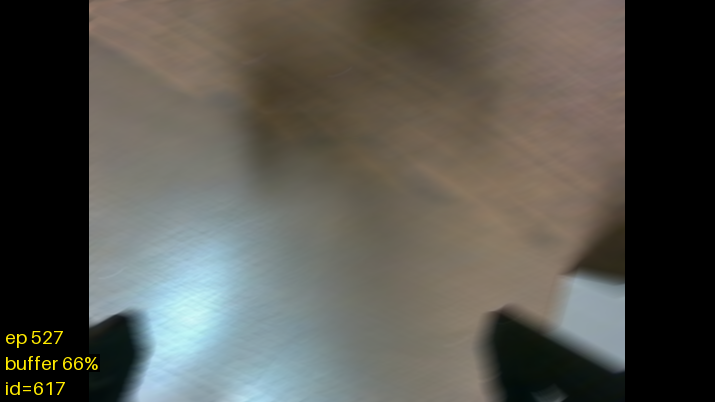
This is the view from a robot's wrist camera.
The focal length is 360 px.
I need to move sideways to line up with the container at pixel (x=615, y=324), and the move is 0.178 m right.
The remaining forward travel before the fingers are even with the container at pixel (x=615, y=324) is 0.083 m.
